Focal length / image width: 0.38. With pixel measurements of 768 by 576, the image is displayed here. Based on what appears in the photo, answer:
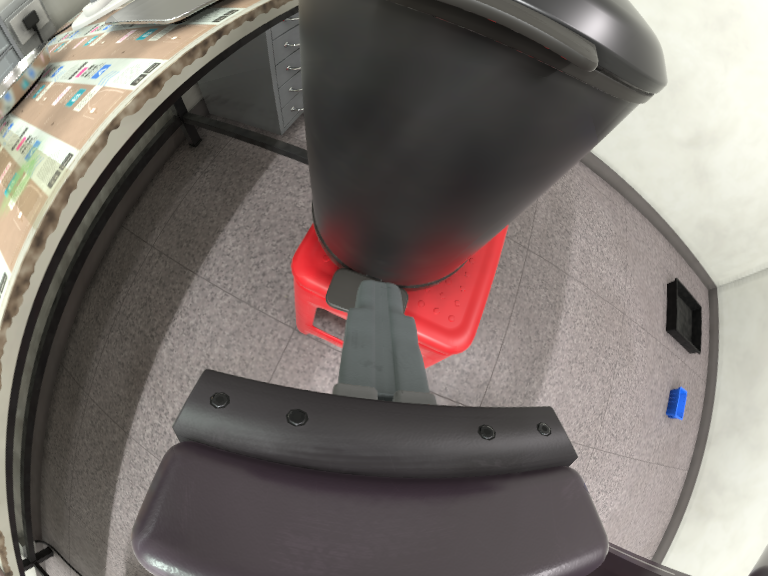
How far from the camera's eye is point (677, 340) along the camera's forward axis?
1042 mm

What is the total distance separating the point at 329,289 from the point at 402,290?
0.285 feet

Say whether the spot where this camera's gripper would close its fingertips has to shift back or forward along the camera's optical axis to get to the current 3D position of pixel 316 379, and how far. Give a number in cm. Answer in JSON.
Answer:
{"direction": "forward", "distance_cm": 62.2}

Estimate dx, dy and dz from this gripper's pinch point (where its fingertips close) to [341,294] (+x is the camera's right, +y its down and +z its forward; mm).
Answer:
(-45, -1, 188)

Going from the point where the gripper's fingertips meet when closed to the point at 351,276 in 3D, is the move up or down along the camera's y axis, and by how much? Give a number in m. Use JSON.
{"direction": "up", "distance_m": 0.023}

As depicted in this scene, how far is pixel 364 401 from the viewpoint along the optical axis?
6.4 cm

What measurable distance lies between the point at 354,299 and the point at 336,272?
0.039m

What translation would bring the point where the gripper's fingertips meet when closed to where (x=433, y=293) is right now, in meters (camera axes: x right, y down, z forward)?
(0.073, -0.001, 0.254)

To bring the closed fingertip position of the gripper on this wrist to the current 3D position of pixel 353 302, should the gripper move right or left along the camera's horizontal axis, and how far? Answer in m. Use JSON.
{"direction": "left", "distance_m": 0.031}

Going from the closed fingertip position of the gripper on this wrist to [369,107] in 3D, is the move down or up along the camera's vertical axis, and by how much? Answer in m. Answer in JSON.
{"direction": "up", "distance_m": 0.100}

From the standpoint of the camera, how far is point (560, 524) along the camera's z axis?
0.038 m

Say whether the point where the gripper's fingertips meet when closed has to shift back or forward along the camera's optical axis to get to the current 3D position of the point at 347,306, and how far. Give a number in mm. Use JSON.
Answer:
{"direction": "forward", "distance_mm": 185}

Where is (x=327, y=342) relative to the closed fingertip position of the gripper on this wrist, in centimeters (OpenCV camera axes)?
(-15.4, 14.4, 65.4)

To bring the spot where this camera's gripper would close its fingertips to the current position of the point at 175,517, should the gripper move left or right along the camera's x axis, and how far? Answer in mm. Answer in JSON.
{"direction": "left", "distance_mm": 29}

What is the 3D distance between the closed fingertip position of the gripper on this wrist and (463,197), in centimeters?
8.8

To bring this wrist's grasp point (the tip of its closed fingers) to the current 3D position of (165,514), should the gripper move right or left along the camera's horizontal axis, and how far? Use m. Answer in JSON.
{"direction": "left", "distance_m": 0.031}

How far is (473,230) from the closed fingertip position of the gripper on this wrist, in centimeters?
11.7

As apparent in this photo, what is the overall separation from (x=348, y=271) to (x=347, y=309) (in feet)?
0.151

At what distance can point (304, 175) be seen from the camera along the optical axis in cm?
93.3

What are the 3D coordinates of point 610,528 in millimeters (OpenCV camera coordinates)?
(1051, 1116, 741)
